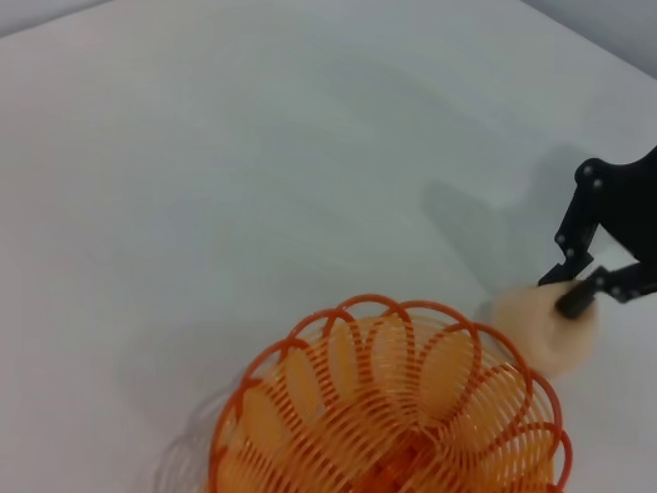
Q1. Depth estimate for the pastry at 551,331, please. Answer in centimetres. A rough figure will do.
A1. 44 cm or so.

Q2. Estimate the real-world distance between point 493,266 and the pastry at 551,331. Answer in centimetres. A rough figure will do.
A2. Roughly 8 cm in a straight line.

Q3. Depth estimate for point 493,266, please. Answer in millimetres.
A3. Depth: 509 mm.

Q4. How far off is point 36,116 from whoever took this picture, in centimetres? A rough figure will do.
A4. About 50 cm from the camera.

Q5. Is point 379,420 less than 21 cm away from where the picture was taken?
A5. No.

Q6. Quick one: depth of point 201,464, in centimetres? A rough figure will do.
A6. Estimated at 38 cm.

